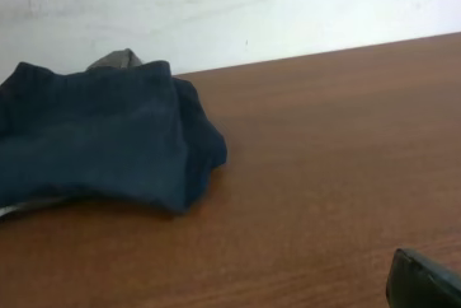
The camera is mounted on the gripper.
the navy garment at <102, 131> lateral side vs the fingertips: left
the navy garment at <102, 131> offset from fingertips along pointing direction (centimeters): 29
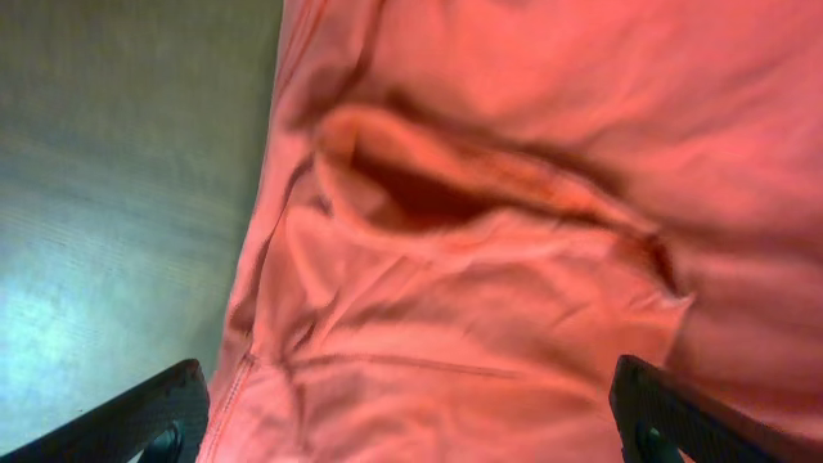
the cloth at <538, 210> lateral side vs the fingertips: right
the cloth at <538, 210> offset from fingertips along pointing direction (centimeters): 10
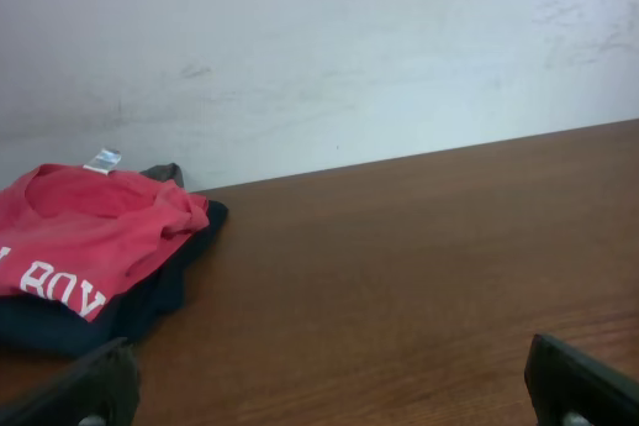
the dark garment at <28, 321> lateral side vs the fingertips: left
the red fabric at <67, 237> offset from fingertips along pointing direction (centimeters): 22
